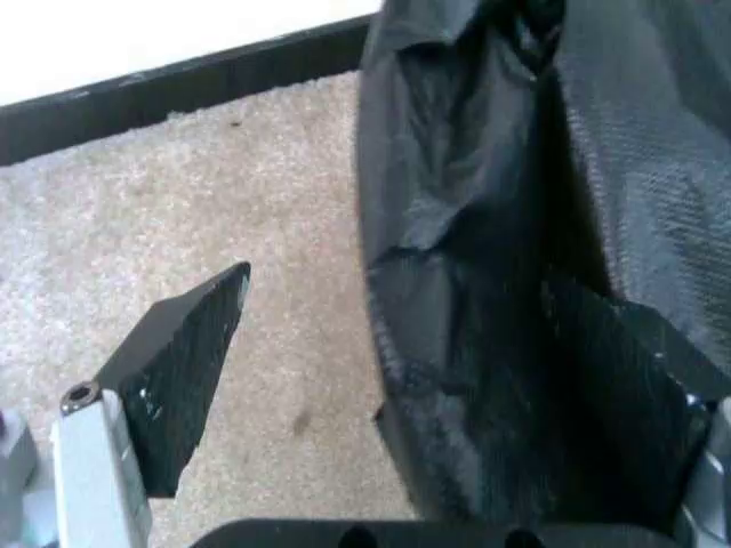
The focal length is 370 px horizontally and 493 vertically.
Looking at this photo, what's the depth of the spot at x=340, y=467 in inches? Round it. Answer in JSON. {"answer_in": 13}
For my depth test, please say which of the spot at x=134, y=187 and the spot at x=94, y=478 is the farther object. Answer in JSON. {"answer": "spot at x=134, y=187"}
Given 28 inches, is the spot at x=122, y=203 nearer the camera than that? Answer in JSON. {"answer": true}
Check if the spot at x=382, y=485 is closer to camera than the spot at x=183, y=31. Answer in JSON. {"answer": true}
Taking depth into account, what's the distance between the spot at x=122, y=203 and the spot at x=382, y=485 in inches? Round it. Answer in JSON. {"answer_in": 14}
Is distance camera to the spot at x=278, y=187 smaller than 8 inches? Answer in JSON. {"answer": false}
